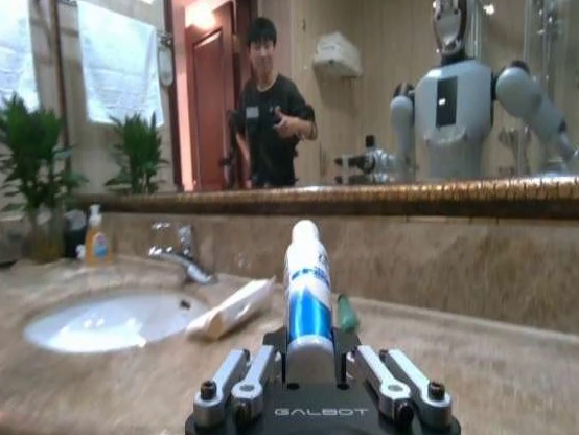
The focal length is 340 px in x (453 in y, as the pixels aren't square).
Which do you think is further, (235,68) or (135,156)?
(235,68)

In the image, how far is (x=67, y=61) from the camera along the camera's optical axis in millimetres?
1569

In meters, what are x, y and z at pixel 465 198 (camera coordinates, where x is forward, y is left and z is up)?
(0.574, -0.299, 0.024)

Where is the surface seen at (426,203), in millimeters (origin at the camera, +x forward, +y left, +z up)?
(603, -245, 18)

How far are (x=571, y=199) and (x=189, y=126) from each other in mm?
2772

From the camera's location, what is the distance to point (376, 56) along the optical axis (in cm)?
303.7

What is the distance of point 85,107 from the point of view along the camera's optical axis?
1619 mm

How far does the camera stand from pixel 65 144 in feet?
5.154

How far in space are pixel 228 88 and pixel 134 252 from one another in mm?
1599

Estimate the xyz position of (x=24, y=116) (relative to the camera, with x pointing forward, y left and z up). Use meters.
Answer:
(1.199, 0.927, 0.264)

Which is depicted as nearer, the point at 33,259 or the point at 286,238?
the point at 286,238

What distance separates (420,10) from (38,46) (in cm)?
261.9

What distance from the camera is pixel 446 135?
1.328 meters

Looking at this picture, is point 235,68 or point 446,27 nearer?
point 446,27

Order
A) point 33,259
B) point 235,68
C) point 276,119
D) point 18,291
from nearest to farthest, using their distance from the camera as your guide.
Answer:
point 18,291 → point 33,259 → point 276,119 → point 235,68

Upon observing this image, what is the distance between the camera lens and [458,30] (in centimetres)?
130.4

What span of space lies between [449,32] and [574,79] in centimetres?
179.1

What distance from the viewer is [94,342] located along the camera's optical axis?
639mm

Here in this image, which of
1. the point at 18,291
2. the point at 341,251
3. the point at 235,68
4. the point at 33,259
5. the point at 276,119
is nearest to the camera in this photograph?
the point at 341,251

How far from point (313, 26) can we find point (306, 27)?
0.091 meters

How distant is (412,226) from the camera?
2.054 ft

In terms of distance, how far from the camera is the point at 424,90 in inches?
54.32

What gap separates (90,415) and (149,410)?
74 millimetres
